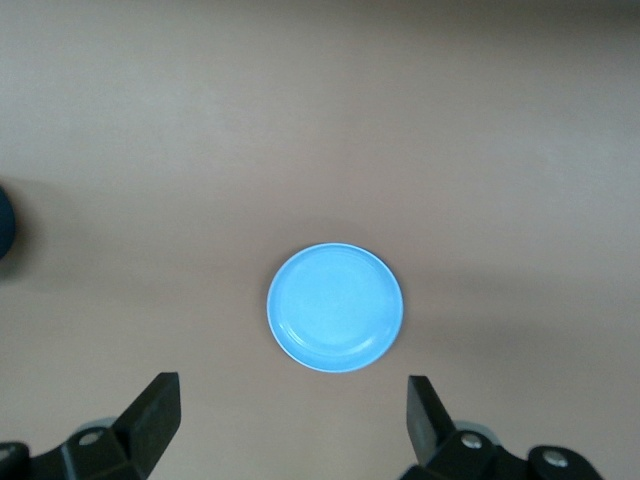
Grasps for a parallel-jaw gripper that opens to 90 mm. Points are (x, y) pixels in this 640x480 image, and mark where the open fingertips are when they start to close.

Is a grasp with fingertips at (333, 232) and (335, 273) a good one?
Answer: Yes

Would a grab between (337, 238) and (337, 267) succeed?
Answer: Yes

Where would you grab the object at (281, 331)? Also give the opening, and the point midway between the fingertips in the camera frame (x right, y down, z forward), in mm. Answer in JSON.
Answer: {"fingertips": [[356, 308], [407, 312]], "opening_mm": 77, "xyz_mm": [90, 104, 585]}

